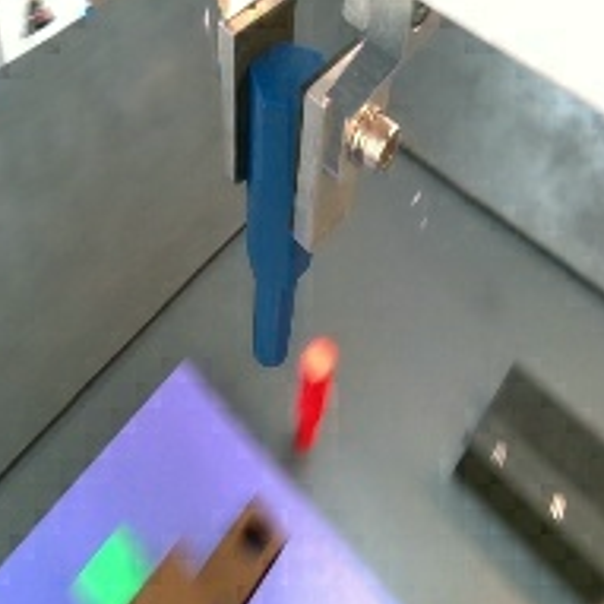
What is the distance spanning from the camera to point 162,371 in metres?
0.450

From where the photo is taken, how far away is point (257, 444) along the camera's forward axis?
1.402 feet

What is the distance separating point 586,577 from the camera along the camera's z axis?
0.378m

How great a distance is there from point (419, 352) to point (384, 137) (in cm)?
38.4

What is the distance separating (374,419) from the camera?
450mm

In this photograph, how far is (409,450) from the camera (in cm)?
44.0

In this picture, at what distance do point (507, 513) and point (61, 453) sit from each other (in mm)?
365

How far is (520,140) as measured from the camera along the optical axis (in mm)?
562

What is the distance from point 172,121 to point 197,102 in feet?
0.110

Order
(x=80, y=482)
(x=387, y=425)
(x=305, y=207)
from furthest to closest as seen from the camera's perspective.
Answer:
(x=387, y=425), (x=80, y=482), (x=305, y=207)

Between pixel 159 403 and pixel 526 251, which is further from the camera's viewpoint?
pixel 526 251

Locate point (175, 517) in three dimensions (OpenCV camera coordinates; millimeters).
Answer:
(-88, 112, 339)

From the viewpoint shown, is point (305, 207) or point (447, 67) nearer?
point (305, 207)

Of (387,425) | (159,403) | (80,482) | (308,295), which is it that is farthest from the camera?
(308,295)

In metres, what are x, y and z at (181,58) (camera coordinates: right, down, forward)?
(-0.119, -0.182, 0.478)

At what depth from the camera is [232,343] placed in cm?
47.1

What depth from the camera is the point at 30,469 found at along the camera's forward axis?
39.5cm

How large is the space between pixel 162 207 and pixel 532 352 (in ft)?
1.221

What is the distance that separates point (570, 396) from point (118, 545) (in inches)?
16.06

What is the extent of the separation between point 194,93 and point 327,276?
19.5 cm

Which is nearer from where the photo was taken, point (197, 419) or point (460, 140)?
point (197, 419)

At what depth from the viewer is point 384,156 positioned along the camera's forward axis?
0.121 m

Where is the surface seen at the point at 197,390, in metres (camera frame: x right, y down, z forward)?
(-0.082, 0.052, 0.385)
